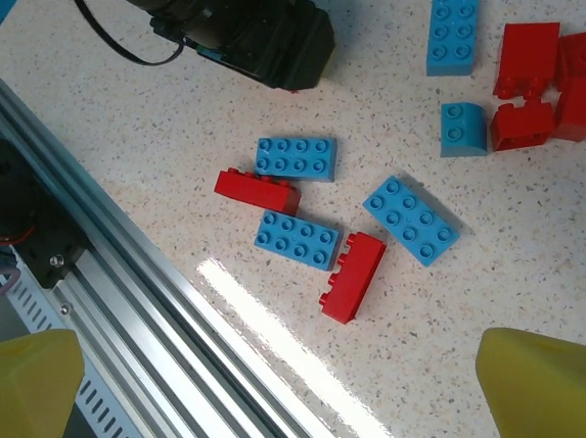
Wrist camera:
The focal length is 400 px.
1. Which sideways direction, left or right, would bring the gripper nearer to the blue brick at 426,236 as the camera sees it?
right
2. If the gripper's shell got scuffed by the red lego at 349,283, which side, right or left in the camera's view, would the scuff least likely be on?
left
